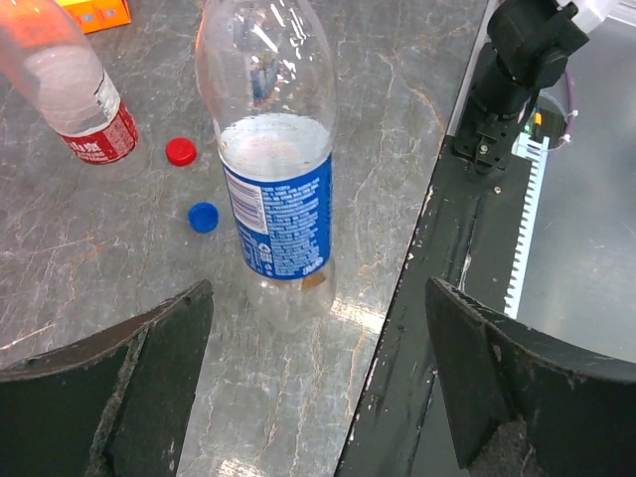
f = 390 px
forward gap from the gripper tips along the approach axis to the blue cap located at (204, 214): 20.3 centimeters
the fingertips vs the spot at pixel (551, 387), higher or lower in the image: higher
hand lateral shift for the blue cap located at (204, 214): left 12.2 centimeters
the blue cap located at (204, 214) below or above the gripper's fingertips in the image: above
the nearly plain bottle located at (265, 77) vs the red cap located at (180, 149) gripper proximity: the nearly plain bottle
